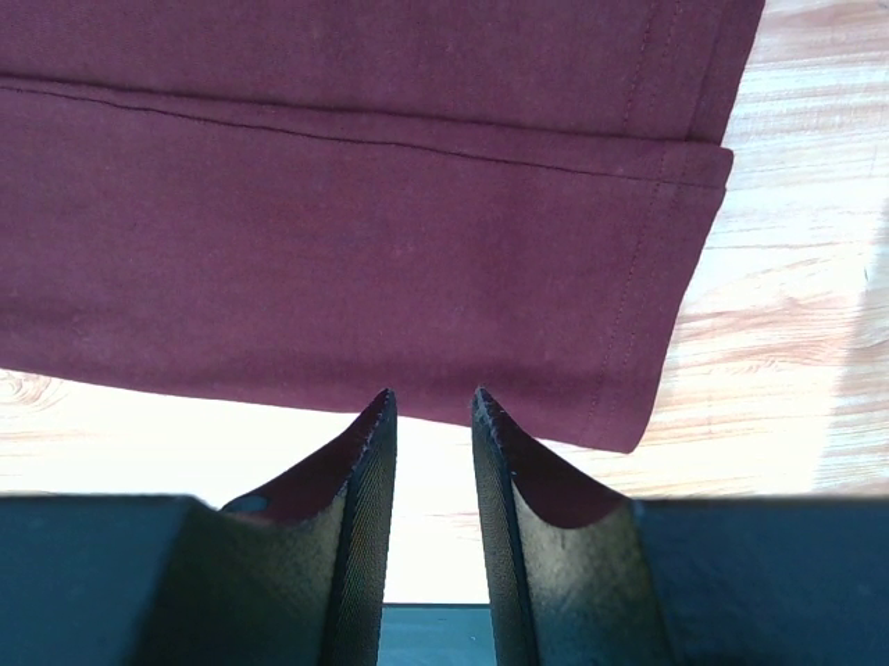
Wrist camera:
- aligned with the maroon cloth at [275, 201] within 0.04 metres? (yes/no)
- No
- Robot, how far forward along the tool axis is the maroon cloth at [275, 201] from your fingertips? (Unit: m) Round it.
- 0.07 metres
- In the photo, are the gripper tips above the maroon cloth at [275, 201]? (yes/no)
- No
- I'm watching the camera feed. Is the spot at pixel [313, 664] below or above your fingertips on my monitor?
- Below
